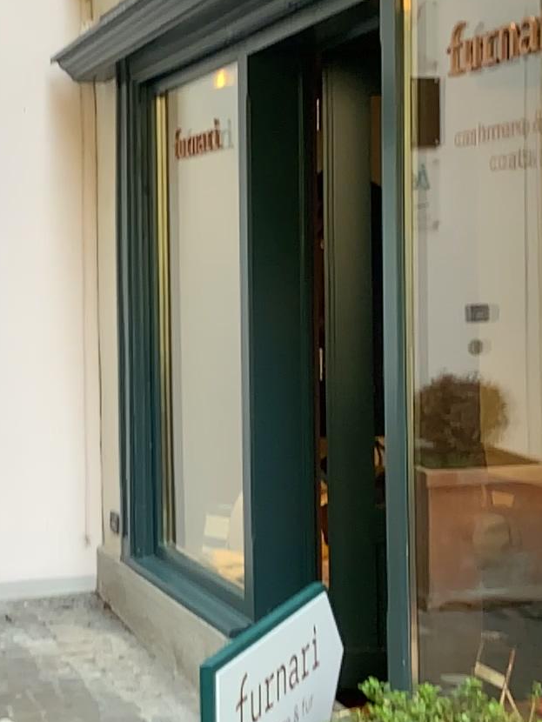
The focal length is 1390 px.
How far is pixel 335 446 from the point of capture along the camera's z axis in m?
4.35

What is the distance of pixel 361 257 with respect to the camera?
166 inches

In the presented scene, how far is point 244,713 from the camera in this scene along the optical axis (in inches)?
70.7

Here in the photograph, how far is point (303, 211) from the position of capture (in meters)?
4.26

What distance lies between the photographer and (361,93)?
13.9ft

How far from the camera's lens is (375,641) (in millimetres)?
4339

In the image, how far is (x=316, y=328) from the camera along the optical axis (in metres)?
4.36

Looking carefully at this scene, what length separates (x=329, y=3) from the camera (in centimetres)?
354
